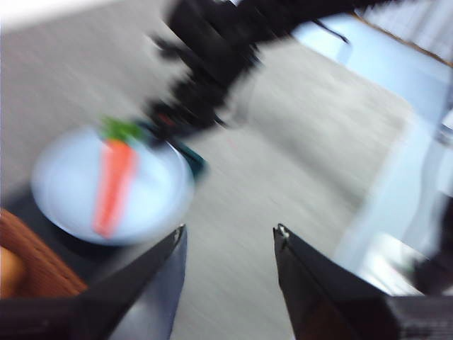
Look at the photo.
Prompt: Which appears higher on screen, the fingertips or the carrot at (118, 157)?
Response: the carrot at (118, 157)

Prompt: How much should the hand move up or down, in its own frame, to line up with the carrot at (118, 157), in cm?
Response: down by 7.4cm

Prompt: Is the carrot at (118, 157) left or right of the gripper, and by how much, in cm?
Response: left by 16.4cm

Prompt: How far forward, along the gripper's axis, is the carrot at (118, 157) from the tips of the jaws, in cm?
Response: approximately 32.9cm

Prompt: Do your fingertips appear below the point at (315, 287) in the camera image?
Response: no

